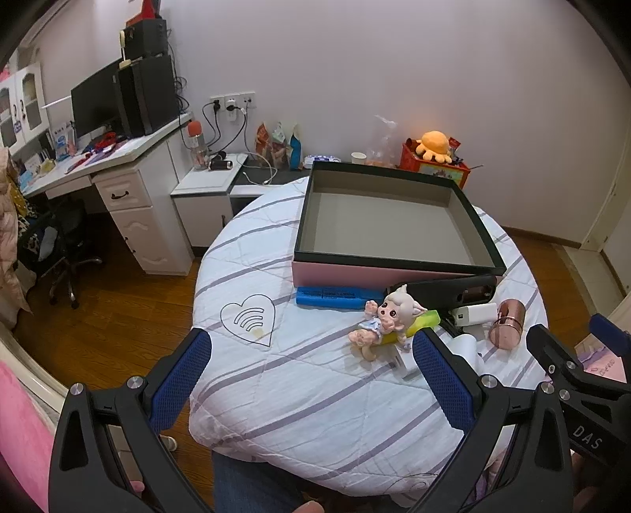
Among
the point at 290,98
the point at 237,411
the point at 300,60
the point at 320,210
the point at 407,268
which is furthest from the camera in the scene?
the point at 290,98

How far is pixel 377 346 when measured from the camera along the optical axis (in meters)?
0.244

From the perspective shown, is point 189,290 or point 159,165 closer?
point 159,165

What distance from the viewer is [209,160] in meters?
1.105

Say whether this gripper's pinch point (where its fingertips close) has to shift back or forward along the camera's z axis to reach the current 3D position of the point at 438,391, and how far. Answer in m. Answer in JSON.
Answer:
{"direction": "back", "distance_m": 0.054}

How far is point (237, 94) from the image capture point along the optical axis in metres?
0.978

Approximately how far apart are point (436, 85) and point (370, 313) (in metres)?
1.260

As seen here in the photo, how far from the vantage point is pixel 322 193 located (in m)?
0.438

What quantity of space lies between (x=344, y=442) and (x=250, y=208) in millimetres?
378

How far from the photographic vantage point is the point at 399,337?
0.228 metres

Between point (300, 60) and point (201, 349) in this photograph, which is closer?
point (201, 349)

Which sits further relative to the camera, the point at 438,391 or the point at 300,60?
the point at 300,60

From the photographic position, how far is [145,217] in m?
0.893

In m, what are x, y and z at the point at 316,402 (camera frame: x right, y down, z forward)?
(0.006, 0.136, 0.203)

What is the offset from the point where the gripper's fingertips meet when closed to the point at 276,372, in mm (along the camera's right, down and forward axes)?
(-33, 78, 94)

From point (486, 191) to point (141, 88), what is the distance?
2.014 meters

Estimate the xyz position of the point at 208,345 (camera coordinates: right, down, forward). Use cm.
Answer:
(-4.8, 4.1, 10.4)

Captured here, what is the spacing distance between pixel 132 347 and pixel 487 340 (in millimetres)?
1331

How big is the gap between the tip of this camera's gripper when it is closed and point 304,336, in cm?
13.2

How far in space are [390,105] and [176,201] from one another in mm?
1150

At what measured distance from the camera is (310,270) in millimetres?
276

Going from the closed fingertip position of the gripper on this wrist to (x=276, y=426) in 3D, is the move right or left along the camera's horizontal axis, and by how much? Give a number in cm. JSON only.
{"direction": "left", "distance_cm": 3.1}

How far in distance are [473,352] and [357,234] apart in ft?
0.772

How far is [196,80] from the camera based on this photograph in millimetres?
903

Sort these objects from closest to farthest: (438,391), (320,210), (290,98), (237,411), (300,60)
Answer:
(438,391) → (237,411) → (320,210) → (300,60) → (290,98)

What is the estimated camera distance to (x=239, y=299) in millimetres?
282

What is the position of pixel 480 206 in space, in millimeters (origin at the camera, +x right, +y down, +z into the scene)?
(1189, -376, 1362)
